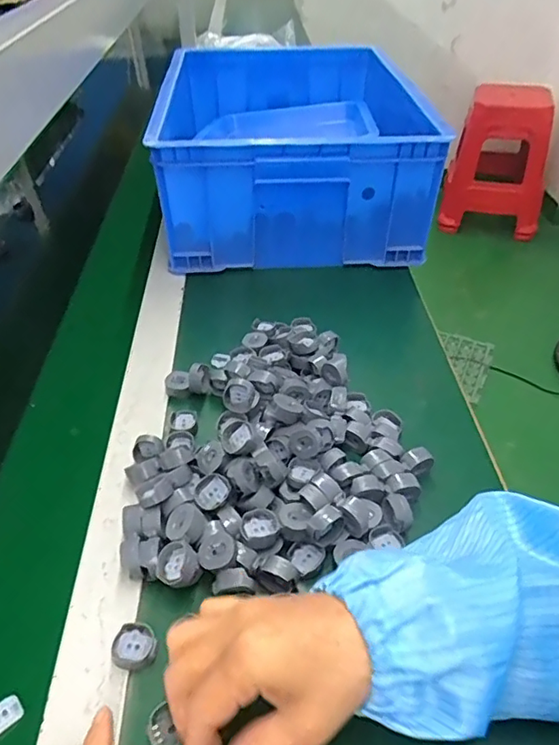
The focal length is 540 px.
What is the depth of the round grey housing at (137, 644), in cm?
35.6
